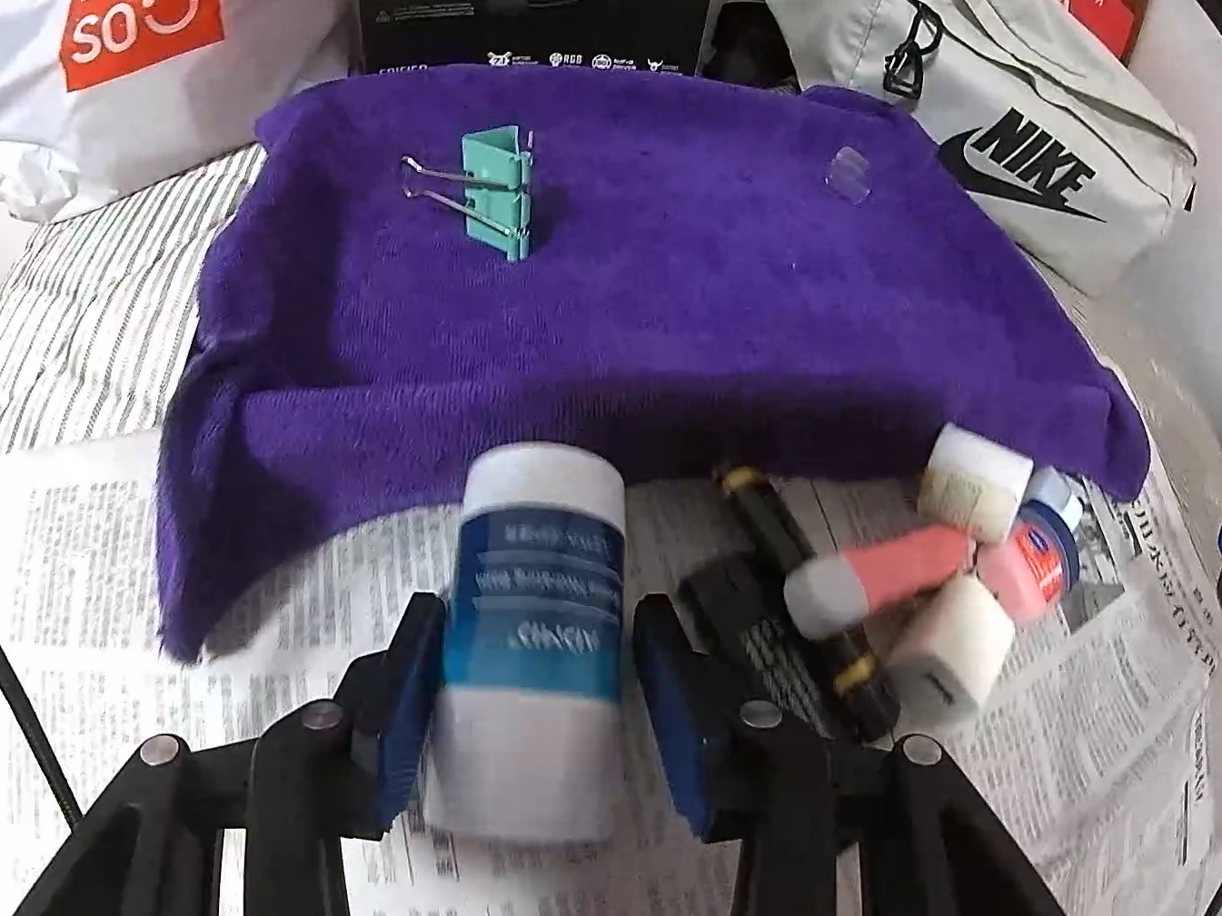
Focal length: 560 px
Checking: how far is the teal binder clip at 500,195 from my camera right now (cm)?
Approximately 16.9 centimeters.
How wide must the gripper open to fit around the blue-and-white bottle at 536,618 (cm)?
It's about 3.3 centimeters across.
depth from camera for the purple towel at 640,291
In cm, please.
18.1 centimeters or so.
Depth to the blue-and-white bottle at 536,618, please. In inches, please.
About 3.7 inches from the camera.
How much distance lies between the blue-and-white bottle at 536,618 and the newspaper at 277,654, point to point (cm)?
Looks like 6.9 centimeters.
